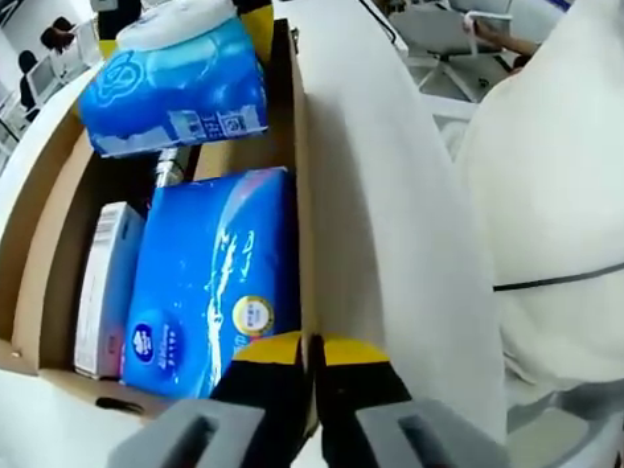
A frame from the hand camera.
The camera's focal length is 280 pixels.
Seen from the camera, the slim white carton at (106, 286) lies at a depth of 5.3in.
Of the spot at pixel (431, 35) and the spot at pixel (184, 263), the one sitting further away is the spot at pixel (431, 35).
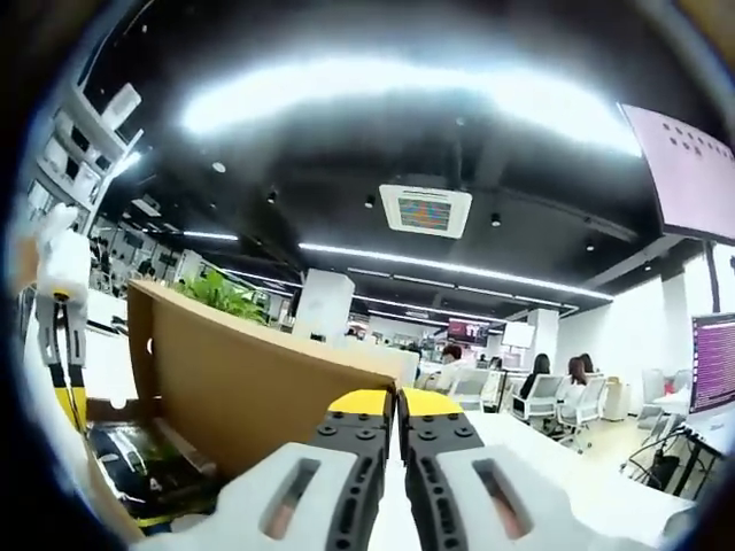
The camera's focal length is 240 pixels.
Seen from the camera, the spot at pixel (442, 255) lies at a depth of 153.3in.
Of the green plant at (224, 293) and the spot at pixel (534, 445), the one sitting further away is the green plant at (224, 293).
